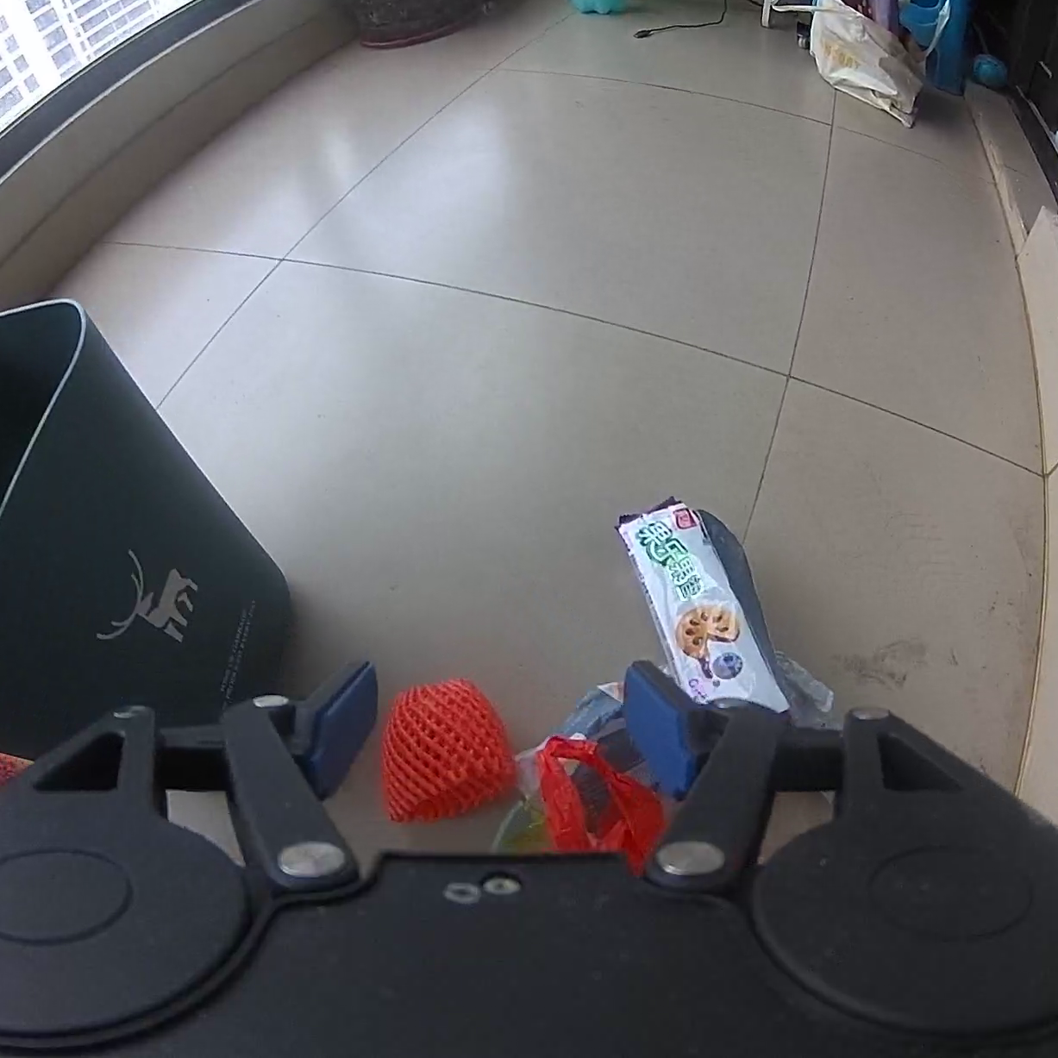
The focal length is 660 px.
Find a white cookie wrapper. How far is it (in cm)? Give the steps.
Position in the image: (700, 610)
Edges: (660, 636), (737, 600)
Apparent size = sqrt((737 - 660)^2 + (636 - 600)^2) = 85 px
Real size: about 4.9 cm
Distance from the camera = focal length * real size / apparent size = 660 * 4.9 / 85 = 38.0 cm
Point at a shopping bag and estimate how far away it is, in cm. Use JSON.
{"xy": [860, 58], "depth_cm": 71.5}
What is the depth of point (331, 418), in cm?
55.8
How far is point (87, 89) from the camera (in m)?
0.755
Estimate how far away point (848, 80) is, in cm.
77.8
